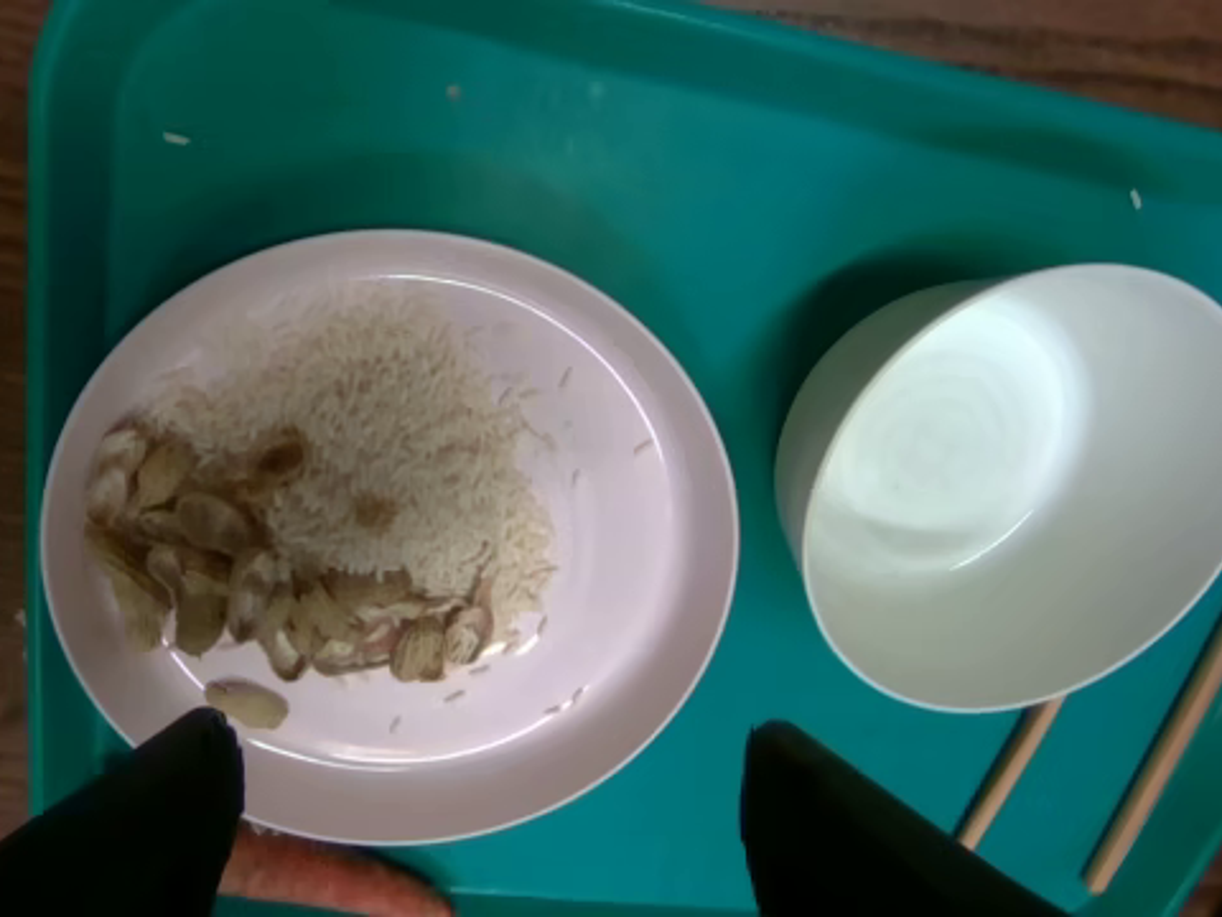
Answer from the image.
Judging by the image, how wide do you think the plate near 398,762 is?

18.6 cm

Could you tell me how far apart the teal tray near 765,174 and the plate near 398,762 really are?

20.7 cm

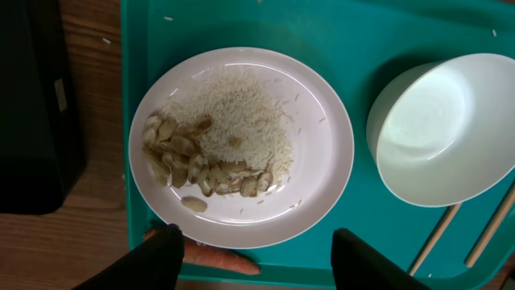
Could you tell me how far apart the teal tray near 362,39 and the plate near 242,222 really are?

19.8 cm

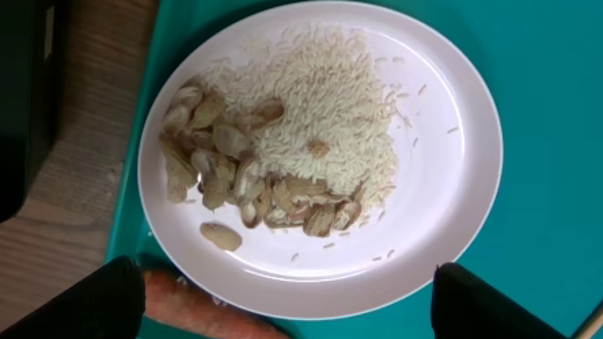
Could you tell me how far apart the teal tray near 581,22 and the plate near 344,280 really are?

19.4 cm

